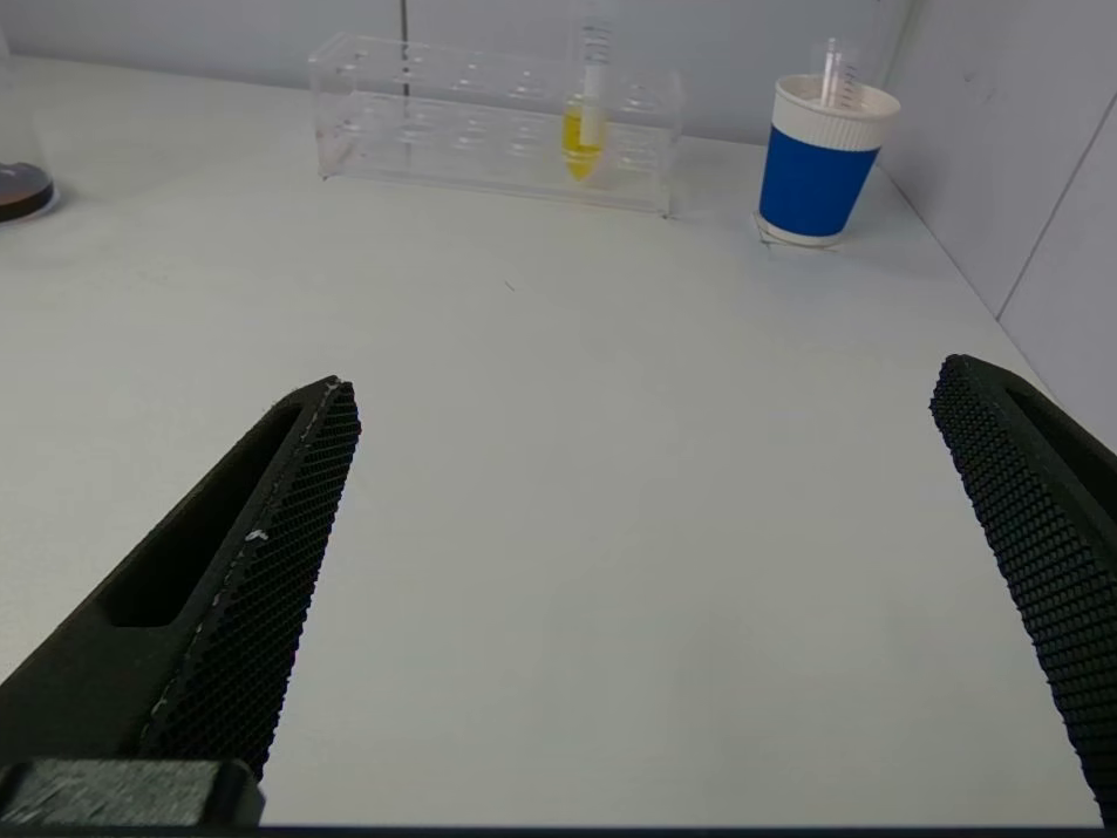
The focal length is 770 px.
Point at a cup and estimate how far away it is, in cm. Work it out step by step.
Pixel: (828, 138)
Endpoints: (806, 244), (836, 106)
Span in the image = √((836 − 806)² + (244 − 106)²) = 141 px
Actual span ≈ 8.9 cm
Distance from the camera = focal length × actual span / span in the image = 770 × 8.9 / 141 = 48.6 cm
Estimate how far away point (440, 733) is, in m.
0.221
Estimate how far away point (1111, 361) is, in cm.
36.2
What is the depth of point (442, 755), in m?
0.216
